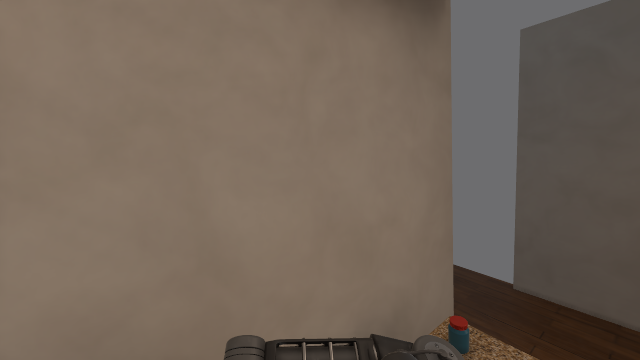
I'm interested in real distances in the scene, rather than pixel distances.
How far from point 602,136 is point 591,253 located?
1.052m

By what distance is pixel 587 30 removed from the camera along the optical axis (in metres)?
2.178

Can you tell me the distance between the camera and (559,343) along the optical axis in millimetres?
2167

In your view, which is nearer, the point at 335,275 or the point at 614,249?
the point at 335,275

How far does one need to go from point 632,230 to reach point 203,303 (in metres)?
3.230

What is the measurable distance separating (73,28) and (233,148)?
1.476 ft

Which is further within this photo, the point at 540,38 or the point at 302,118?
the point at 540,38

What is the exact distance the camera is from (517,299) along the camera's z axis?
108.32 inches

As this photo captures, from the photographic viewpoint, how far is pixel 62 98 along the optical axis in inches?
23.65

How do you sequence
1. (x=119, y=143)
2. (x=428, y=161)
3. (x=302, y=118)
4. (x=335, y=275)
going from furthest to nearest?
1. (x=428, y=161)
2. (x=335, y=275)
3. (x=302, y=118)
4. (x=119, y=143)

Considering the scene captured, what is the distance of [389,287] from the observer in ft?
4.487

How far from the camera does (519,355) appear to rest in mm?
1005

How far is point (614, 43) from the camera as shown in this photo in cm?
207.3

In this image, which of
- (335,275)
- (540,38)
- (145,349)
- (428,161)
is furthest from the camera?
(540,38)

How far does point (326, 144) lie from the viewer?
105.8 cm

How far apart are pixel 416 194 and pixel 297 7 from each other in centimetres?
106.5

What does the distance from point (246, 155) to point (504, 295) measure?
3271 millimetres

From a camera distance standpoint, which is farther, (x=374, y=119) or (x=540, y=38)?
(x=540, y=38)

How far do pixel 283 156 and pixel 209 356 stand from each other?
2.293 ft

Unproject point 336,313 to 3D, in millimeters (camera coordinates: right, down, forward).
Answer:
(73, 592, 1157)

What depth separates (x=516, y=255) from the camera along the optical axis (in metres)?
2.859

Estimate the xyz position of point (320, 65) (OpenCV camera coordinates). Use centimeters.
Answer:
(0.2, -44.4, 101.3)

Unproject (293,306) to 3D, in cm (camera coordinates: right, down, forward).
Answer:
(-10.3, 49.4, 101.9)
